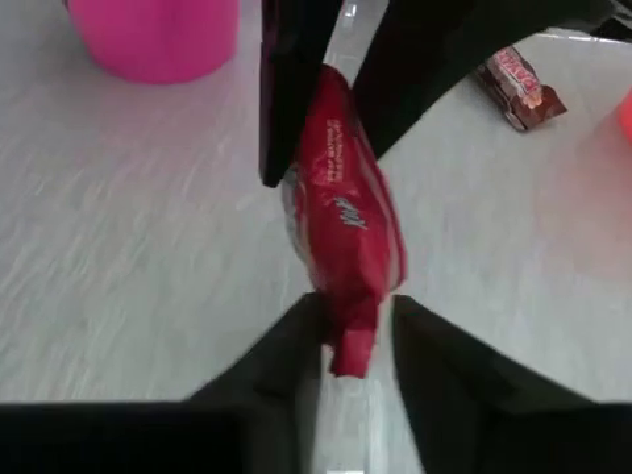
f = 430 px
range to the point at 328,433:
0.19 m
range to the point at 497,303:
0.23 m
range to the point at 152,349:
0.20 m
